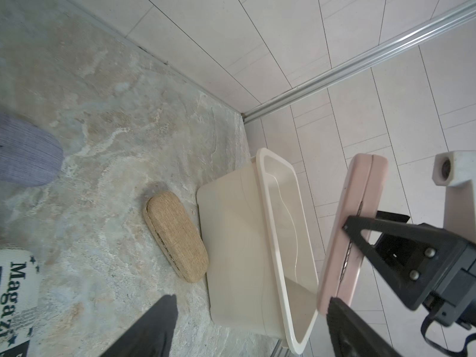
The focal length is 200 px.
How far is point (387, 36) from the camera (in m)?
0.531
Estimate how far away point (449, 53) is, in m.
0.536
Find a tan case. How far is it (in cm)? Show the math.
Location: (172, 228)
Endpoints: (153, 196), (201, 278)
Size in pixels = √((201 − 153)² + (278 − 196)²) = 95 px
Actual size ≈ 15.6 cm
Distance = focal length × actual size / size in pixels = 200 × 15.6 / 95 = 32.8 cm
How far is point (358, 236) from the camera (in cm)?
20.5
